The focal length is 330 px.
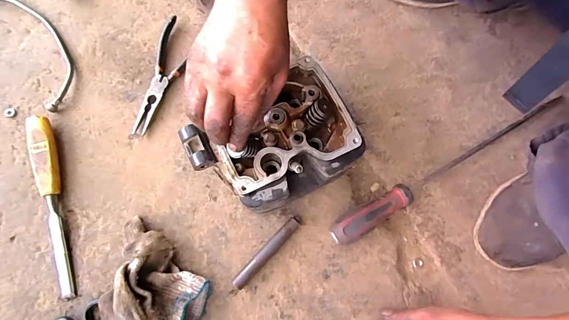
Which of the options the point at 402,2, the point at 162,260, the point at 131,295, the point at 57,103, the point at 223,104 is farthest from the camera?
the point at 402,2

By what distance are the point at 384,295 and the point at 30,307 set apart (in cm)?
44.4

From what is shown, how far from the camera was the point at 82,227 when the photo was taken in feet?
1.425

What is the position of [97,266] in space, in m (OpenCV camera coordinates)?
(-0.239, 0.136, 0.422)

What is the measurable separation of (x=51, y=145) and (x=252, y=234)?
0.295m

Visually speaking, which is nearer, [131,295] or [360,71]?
[131,295]

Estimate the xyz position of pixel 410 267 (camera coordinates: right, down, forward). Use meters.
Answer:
(0.167, 0.142, 0.435)

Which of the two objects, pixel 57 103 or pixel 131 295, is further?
pixel 57 103

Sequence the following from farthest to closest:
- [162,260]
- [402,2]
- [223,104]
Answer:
[402,2] → [162,260] → [223,104]

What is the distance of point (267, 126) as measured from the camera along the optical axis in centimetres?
38.8

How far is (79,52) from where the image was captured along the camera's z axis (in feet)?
1.628

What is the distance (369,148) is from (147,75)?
34.3cm

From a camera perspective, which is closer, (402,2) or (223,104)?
(223,104)

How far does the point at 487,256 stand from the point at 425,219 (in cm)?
8.6

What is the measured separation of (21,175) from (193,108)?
322 millimetres

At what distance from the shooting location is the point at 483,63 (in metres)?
0.511

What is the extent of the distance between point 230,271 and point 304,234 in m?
0.106

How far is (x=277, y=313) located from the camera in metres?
0.408

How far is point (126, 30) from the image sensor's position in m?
0.510

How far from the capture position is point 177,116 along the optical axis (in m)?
0.473

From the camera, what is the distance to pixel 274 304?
411 mm

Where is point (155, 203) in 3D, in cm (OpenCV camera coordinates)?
(-17.2, 5.9, 44.2)

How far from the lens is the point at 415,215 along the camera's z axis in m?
0.448
